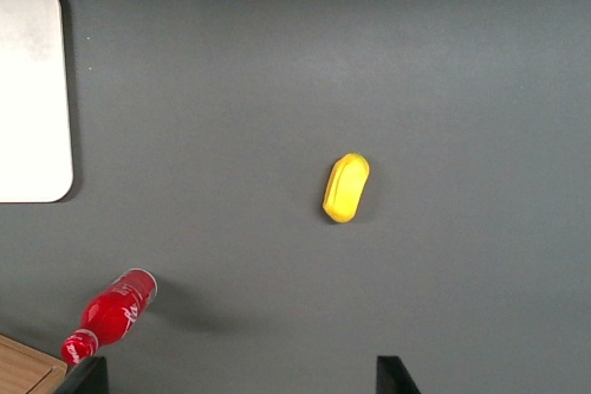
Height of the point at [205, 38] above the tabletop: 0 mm.
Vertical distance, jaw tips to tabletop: 430 mm.
